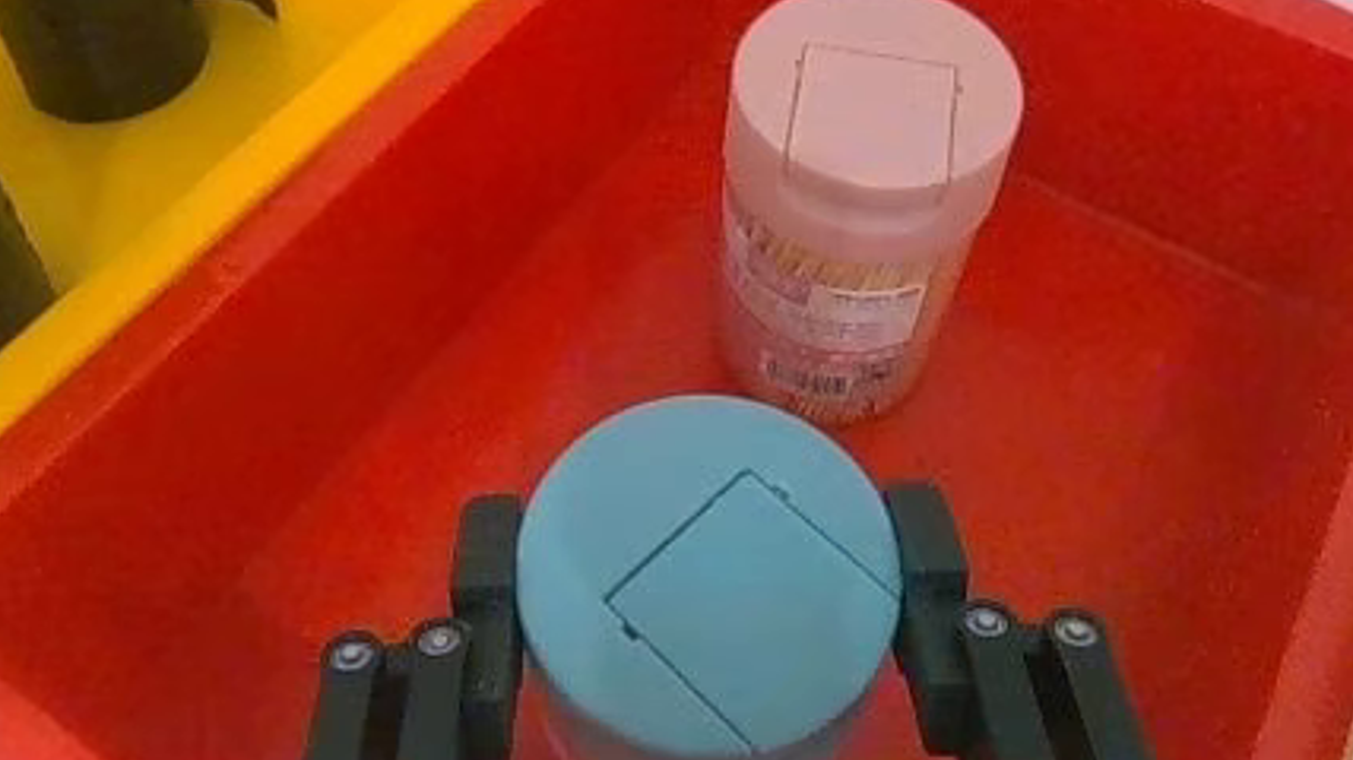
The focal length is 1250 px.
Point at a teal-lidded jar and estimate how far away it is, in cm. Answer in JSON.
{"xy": [708, 587], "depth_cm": 14.2}
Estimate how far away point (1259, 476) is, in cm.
24.8
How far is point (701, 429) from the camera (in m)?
0.154
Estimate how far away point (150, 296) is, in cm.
19.8
